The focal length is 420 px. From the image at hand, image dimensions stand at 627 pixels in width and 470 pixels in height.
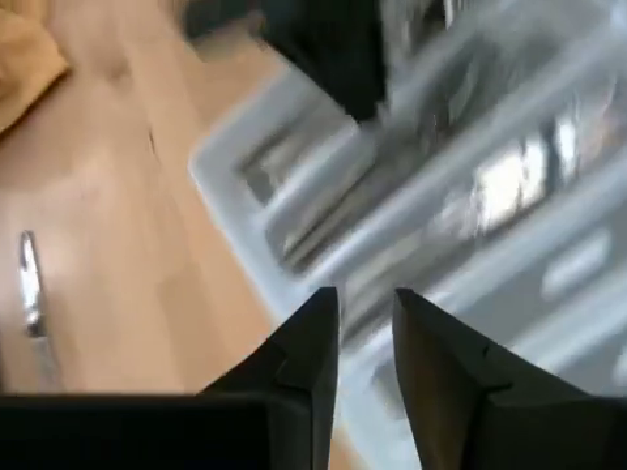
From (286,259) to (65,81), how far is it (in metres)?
0.328

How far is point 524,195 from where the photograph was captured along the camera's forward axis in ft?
0.859

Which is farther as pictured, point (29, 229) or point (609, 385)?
point (29, 229)

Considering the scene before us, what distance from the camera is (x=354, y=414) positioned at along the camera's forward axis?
9.85 inches

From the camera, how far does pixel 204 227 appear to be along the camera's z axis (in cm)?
35.3

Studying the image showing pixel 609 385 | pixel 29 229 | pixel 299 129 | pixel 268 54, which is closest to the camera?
pixel 609 385

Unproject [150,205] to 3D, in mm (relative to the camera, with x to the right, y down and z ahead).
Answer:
(-142, -26, 377)

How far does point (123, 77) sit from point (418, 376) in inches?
16.96

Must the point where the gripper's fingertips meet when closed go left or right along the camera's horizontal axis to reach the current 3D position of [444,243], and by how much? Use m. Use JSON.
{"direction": "right", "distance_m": 0.071}

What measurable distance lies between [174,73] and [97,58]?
10.5 cm

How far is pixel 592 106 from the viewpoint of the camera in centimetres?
25.3

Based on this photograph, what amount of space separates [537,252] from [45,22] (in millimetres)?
531

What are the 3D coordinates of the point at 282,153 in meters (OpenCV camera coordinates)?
(-0.023, -0.061, 0.322)

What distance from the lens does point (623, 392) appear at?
229 mm

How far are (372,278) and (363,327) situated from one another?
0.033 meters

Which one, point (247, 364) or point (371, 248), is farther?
point (371, 248)

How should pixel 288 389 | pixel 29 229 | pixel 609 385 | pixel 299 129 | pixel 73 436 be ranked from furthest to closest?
1. pixel 29 229
2. pixel 299 129
3. pixel 609 385
4. pixel 288 389
5. pixel 73 436

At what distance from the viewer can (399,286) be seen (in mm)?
282

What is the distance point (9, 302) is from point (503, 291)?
0.445 metres

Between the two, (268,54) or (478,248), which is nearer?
(478,248)

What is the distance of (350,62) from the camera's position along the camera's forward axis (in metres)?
0.210

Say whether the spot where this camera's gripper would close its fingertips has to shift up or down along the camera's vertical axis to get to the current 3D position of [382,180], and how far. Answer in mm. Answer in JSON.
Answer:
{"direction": "up", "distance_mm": 55}

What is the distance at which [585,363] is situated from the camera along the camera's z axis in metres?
0.238

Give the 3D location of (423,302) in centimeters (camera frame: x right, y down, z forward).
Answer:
(2.4, 1.5, 9.2)

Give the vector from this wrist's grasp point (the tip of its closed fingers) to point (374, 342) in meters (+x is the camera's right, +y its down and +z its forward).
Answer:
(0.024, 0.049, 0.160)

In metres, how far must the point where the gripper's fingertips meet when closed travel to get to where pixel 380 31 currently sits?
0.168

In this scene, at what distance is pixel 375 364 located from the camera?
0.278 m
